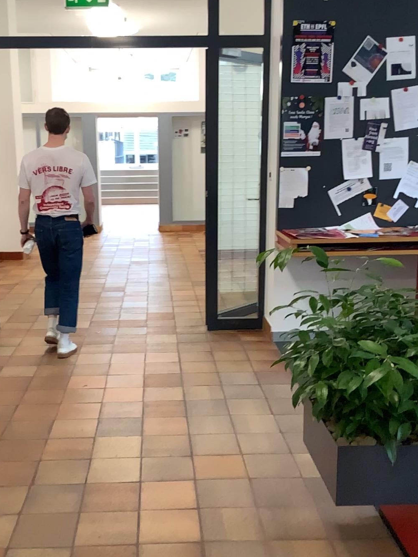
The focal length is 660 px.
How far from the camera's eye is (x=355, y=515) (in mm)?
2750

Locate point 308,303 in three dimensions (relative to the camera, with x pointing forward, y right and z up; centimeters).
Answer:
(267, 39, -10)

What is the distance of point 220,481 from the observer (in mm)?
3043

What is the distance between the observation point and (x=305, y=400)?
236 cm

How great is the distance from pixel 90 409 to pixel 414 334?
2.15m

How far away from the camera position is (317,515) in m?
2.76

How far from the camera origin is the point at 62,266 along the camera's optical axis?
4.78 meters

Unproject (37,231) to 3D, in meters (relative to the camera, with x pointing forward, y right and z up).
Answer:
(4.78, -1.25, 0.34)

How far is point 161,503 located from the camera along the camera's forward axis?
285 centimetres

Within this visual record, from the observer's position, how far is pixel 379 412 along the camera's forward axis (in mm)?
2280

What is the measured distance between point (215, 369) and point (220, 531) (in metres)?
1.92

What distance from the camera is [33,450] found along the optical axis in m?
3.33

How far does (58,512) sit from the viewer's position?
277 cm

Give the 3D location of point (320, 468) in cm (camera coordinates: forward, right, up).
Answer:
(245, 41, -70)
